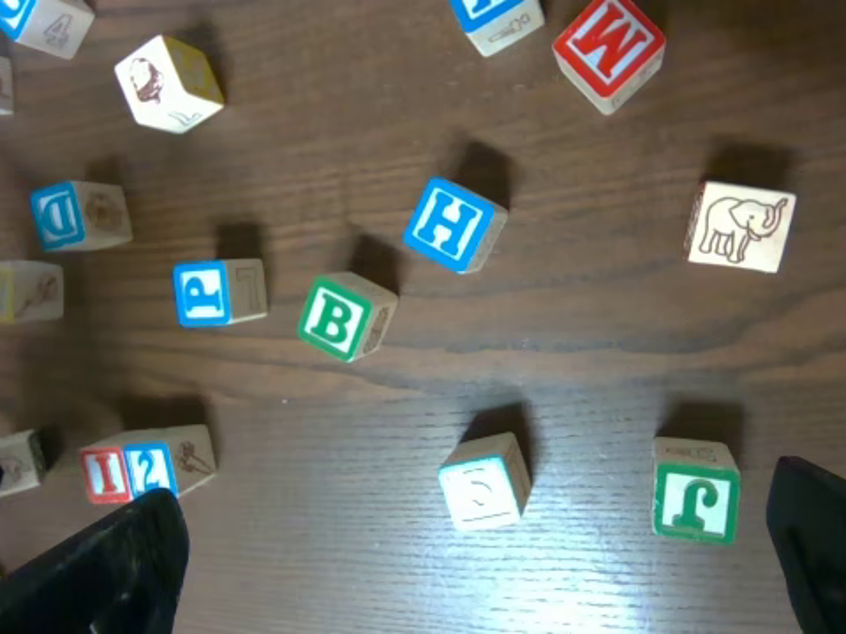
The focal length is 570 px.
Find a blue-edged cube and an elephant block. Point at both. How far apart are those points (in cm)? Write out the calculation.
Blue-edged cube: pixel (459, 221), depth ≈ 22.9 cm
Elephant block: pixel (741, 213), depth ≈ 20.1 cm
Difference across the image ≈ 10.0 cm
Depth difference = 22.9 − 20.1 = 2.8 cm
Straight-line distance = √(difference across the image² + depth difference²) = √(10.0² + 2.8²) = 10.4 cm
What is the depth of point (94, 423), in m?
0.34
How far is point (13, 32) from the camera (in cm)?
27.9
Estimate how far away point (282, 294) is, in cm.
29.0
